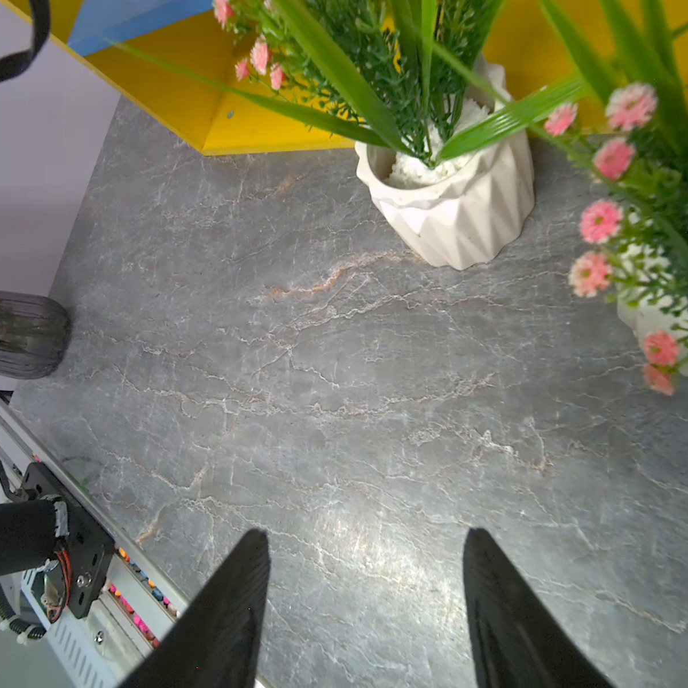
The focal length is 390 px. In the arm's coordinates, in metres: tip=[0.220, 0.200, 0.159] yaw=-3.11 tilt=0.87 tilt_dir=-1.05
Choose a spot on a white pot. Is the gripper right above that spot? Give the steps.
White pot: at (457, 221)
Going straight down, the gripper lands at: (491, 498)
Gap right in the picture ≈ 0.005 m (as if seen from straight overhead; perspective puts the point's pixel left of the landing spot)
Gap up in the picture ≈ 0.133 m
Picture right, in the arm's axes = (cos(yaw), sin(yaw)) = (cos(-3.11), sin(-3.11)) = (-1.000, -0.032)
Picture up, in the arm's axes = (-sin(yaw), cos(yaw)) = (0.032, -1.000)
Move = gap right × picture right + gap up × picture up = 0.005 × (-1.000, -0.032) + 0.133 × (0.032, -1.000) = (-0.001, -0.133) m
Target = tip + move = (0.220, 0.200) + (-0.001, -0.133) = (0.219, 0.067) m
Length of the move = √((-0.001)² + (-0.133)²) = 0.133 m
Lined up (within 0.02 m)? 0.133 ≥ 0.02, so no
